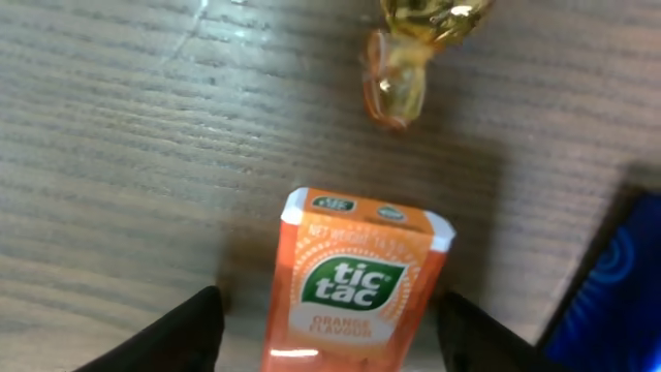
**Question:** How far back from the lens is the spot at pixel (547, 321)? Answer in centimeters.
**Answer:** It's roughly 9.5cm from the lens.

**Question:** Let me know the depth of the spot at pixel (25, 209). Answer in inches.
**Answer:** About 3.4in from the camera.

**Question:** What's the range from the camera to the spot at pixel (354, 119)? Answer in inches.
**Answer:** That's 3.0in.

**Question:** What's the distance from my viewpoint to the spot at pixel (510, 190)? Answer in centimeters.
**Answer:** Around 8.2cm.

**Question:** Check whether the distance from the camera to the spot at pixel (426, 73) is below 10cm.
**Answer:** yes

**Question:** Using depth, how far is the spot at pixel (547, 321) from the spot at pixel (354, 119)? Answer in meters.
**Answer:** Approximately 0.081m.

